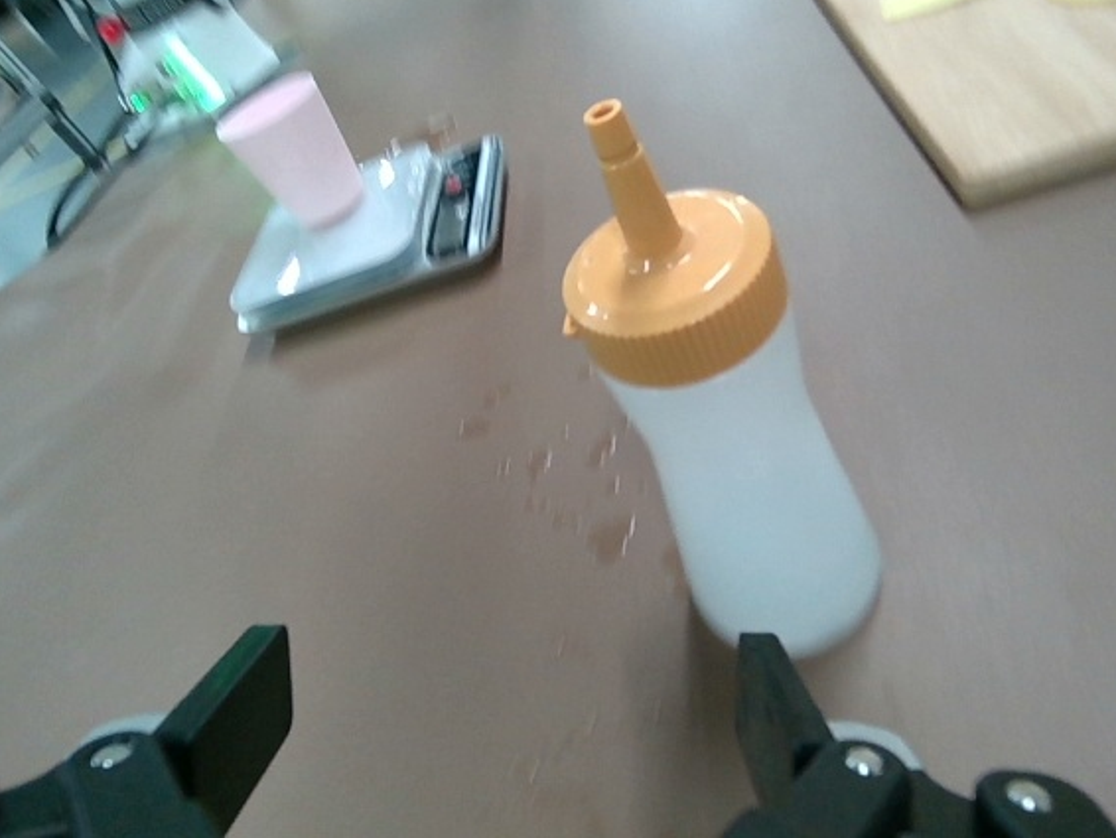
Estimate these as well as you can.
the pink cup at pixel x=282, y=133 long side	110 millimetres
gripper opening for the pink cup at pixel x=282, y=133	64 millimetres
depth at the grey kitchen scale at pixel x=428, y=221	527 millimetres
